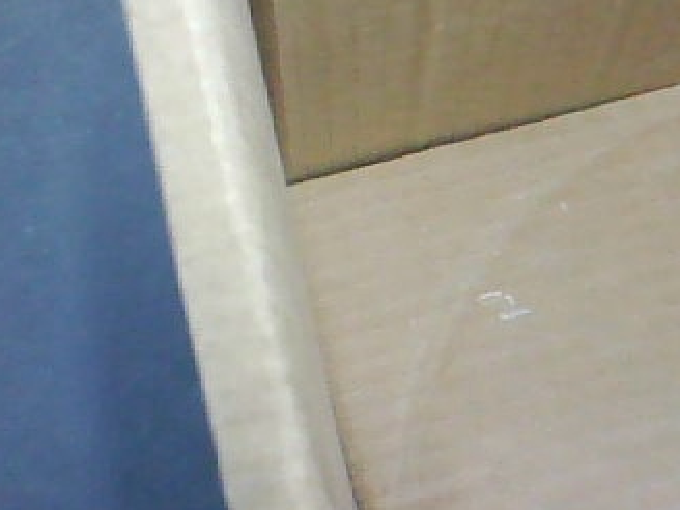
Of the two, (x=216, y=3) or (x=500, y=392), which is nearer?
(x=216, y=3)

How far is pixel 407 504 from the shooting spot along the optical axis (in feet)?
0.920

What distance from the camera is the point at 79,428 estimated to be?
47.2 centimetres

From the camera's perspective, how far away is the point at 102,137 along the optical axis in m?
0.555

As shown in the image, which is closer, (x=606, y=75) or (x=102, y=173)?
(x=606, y=75)

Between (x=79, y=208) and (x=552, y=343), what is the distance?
308 millimetres

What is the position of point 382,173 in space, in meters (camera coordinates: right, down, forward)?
(0.014, -0.026, 0.337)

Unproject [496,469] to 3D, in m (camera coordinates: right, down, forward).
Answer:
(0.043, 0.059, 0.284)

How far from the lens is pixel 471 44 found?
0.976ft

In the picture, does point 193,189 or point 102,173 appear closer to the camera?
point 193,189

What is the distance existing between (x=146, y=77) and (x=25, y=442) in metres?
0.404

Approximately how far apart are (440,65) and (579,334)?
0.088 m

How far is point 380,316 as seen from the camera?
0.313 metres

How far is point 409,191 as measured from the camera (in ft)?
1.087

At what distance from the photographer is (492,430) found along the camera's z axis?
0.952 feet

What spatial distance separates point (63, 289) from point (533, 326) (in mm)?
286

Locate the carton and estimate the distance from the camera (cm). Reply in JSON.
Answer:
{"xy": [652, 475], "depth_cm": 28.4}

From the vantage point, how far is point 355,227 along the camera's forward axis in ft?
1.084
